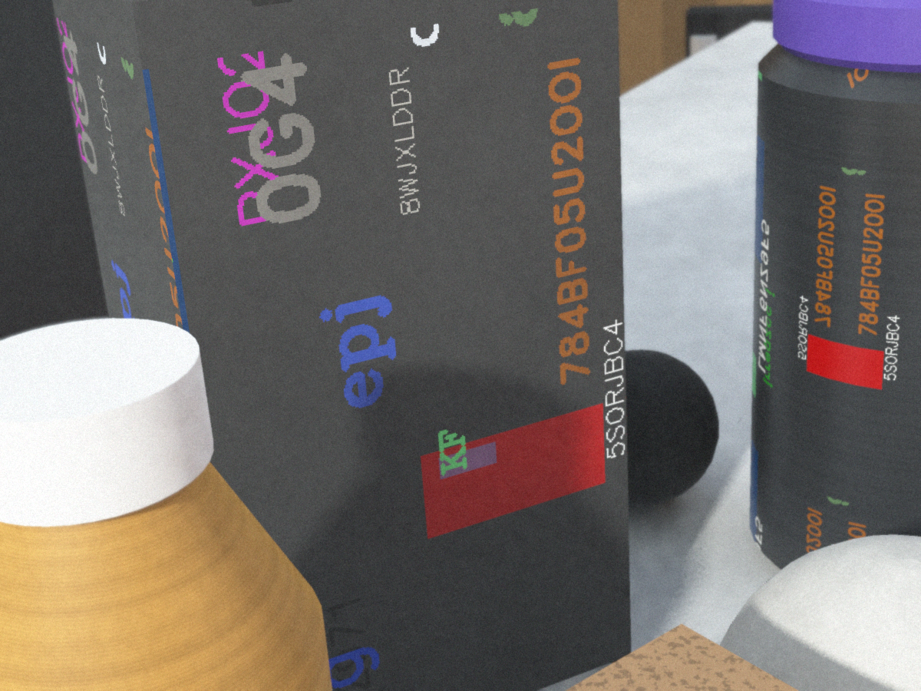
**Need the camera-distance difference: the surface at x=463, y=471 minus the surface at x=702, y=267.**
about -27.2 centimetres

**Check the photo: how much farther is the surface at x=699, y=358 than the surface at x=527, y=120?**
about 21.1 centimetres

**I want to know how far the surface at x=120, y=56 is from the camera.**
about 23.7 centimetres

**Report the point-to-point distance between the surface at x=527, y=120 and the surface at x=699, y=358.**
about 22.7 centimetres

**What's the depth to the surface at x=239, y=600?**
about 16.6 centimetres

